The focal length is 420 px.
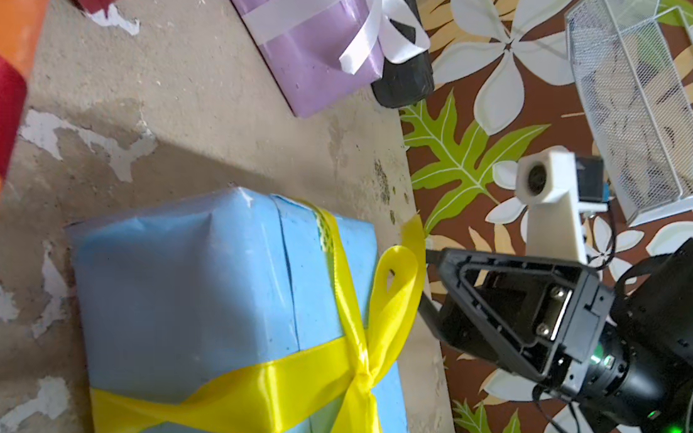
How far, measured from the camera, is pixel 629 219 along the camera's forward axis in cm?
58.0

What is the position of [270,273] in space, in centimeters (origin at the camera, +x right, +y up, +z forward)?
(-2.4, -1.7, 12.8)

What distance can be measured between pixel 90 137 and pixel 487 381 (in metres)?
0.665

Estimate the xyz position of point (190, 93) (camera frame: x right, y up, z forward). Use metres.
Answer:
(-0.089, 0.064, 0.244)

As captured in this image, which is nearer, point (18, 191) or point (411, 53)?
point (18, 191)

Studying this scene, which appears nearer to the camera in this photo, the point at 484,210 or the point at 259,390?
the point at 259,390

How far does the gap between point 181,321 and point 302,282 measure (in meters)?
0.040

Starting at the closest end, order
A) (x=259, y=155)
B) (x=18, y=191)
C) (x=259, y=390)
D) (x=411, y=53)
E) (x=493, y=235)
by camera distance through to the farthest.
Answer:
(x=259, y=390), (x=18, y=191), (x=259, y=155), (x=411, y=53), (x=493, y=235)

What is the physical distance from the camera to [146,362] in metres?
0.132

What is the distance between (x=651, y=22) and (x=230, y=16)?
0.630 metres

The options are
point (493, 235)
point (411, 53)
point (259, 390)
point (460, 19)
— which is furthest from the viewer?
point (460, 19)

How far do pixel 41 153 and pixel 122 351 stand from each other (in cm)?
7.8

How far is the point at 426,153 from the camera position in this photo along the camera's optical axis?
76.7 cm

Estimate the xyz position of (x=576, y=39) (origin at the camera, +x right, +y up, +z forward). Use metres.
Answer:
(0.303, 0.215, 0.591)

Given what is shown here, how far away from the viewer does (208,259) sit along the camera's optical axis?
0.408 feet

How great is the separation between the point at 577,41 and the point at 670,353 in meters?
0.448

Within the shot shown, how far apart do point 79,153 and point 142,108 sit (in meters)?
0.046

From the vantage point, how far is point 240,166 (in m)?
0.271

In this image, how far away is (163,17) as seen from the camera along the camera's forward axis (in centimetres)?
23.9

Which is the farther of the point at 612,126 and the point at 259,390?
the point at 612,126

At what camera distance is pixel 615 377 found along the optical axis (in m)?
0.273

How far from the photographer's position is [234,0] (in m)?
0.304

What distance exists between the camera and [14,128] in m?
0.077
